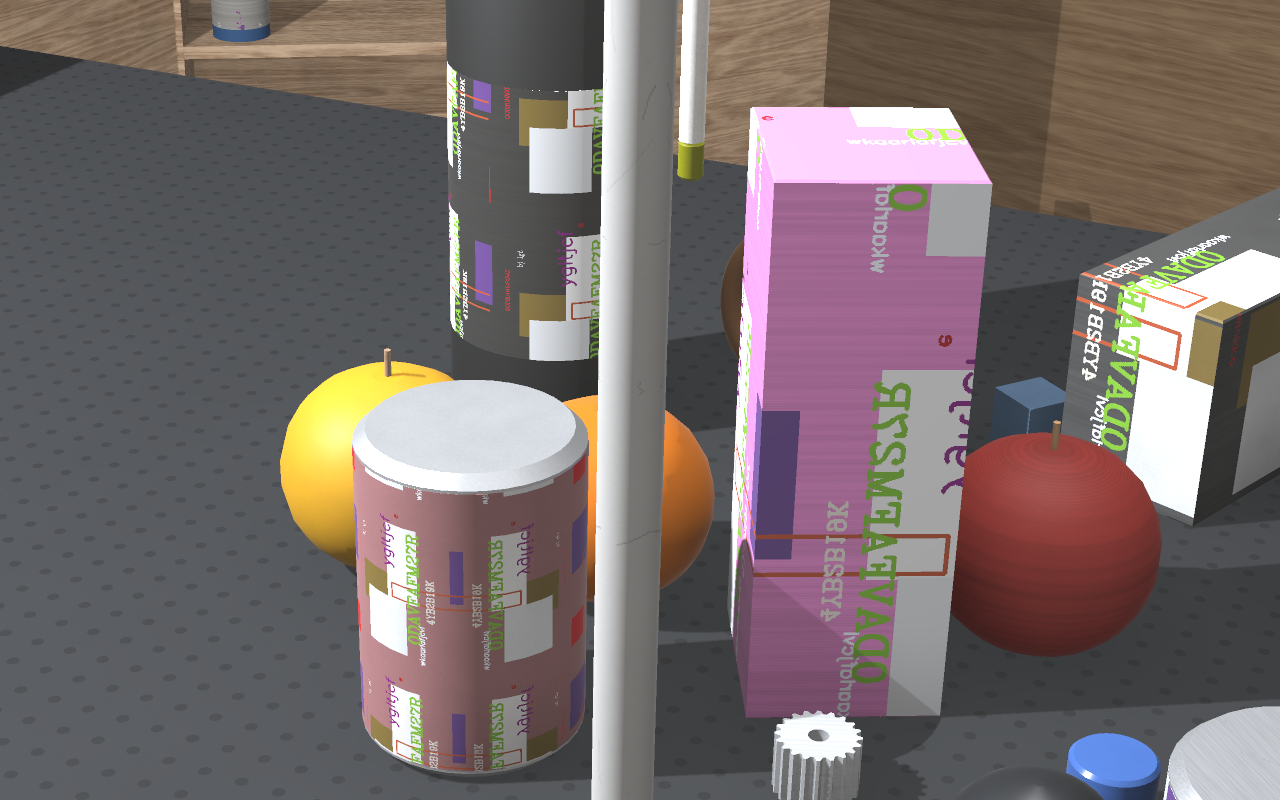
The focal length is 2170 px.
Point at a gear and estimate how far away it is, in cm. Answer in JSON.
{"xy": [816, 758], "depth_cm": 67.7}
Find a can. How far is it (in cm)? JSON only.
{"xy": [471, 575], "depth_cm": 66.1}
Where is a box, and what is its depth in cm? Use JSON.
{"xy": [852, 406], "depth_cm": 68.2}
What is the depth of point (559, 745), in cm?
70.5
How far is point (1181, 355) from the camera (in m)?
0.838
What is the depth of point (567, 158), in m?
0.854
